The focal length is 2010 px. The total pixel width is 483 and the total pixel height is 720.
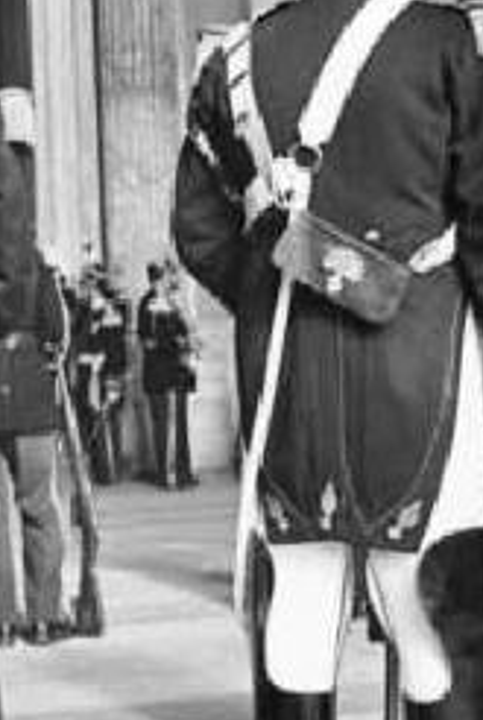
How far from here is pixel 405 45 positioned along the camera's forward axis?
11.6ft

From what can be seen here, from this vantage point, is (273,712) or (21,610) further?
(21,610)

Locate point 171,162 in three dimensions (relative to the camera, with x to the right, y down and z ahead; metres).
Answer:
(-0.55, -1.55, 15.81)

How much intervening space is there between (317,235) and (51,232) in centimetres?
1197

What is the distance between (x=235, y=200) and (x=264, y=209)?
0.17 meters

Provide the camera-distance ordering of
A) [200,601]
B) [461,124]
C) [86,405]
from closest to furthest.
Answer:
[461,124] → [200,601] → [86,405]

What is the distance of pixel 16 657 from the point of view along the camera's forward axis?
24.2 feet

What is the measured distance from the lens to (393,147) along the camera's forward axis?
3536 mm

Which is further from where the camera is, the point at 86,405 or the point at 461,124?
the point at 86,405

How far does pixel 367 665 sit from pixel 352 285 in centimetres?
363

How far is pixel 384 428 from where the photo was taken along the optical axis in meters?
3.57

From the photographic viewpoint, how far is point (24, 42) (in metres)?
15.7

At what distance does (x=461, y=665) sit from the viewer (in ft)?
11.9

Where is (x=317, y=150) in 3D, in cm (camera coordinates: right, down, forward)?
(14, -37, 358)

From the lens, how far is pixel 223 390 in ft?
51.9

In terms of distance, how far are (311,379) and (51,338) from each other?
167 inches

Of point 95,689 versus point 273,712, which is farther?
point 95,689

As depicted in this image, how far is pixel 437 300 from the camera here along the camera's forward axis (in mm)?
3604

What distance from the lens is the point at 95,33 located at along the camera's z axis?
51.3ft

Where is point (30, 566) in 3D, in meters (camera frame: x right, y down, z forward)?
(-0.81, 0.79, 7.81)

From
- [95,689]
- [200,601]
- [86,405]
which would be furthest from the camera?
[86,405]

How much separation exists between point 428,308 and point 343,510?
385mm

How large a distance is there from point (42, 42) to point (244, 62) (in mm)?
12050
